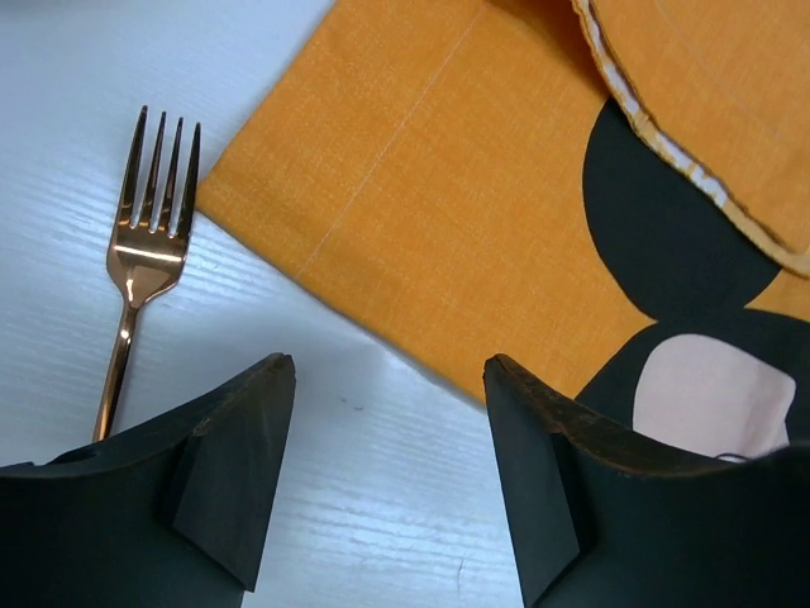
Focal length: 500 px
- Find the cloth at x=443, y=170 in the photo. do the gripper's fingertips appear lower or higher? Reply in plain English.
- In the photo, the gripper's fingertips appear lower than the cloth at x=443, y=170.
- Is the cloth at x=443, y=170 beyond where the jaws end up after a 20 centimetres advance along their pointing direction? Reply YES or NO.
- NO.
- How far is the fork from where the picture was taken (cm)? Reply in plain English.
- The camera is 16.6 centimetres from the fork.
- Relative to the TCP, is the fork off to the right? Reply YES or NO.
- NO.
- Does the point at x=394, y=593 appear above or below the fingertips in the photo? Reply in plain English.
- In the photo, the point at x=394, y=593 is below the fingertips.
